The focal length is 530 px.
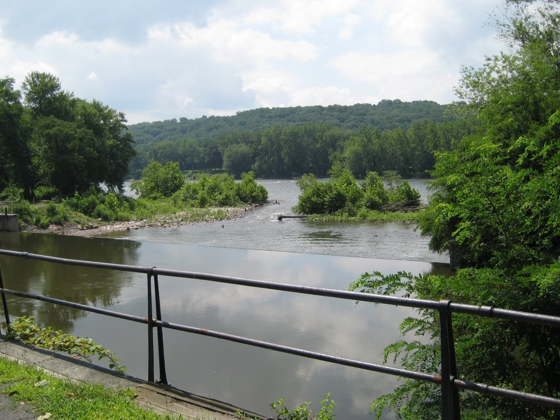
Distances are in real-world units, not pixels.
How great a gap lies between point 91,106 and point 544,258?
5201 cm

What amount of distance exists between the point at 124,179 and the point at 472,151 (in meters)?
48.3

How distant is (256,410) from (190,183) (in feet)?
141

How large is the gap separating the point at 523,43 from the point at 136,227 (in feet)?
71.9

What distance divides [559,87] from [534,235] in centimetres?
1100

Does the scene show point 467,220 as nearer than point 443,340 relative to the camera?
No

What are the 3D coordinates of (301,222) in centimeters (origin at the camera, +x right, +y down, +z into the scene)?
(119, 69, 2899)

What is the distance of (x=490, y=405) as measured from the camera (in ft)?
12.1

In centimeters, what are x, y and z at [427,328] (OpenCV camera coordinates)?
(125, 100, 453)

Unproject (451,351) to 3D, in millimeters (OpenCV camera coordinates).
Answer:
(901, 745, 2819)

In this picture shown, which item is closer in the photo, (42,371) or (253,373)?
(42,371)

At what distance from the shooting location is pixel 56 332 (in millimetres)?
6680

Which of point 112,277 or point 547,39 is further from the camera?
point 547,39

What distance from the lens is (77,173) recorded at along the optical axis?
40850 millimetres

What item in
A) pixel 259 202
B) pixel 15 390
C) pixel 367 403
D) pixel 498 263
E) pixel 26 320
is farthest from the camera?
pixel 259 202

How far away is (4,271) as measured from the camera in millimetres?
14115

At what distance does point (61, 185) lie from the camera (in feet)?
133

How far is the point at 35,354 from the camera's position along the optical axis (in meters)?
4.76

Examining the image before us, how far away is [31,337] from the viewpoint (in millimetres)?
6043

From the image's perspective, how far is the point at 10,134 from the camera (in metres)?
44.7

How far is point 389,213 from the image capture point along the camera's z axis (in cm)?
2952

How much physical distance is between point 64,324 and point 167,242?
12.7 metres

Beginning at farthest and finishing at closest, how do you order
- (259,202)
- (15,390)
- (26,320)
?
(259,202)
(26,320)
(15,390)
